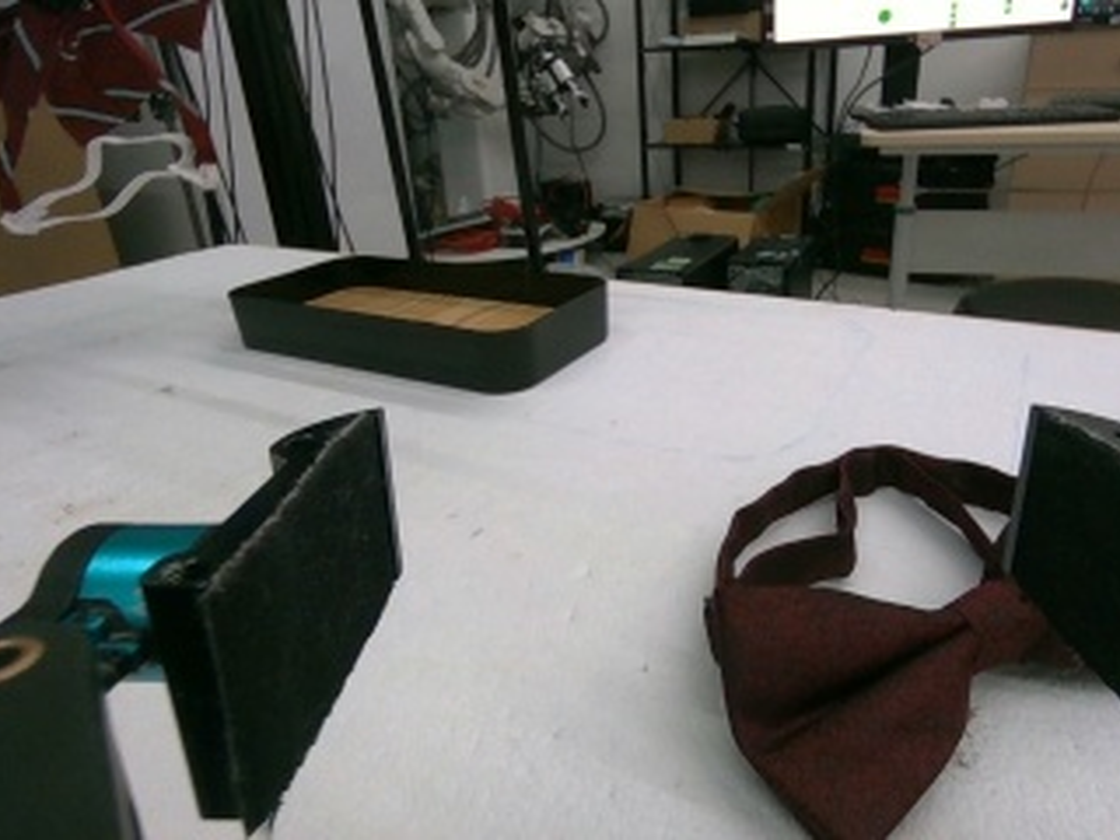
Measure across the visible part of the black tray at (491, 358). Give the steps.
Real span ≈ 20.2 cm
Edges: (235, 314), (602, 332)
Apparent span = √((602 − 235)² + (332 − 314)²) = 367 px
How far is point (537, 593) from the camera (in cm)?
21.5
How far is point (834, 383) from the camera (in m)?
0.339
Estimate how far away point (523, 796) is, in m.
0.156
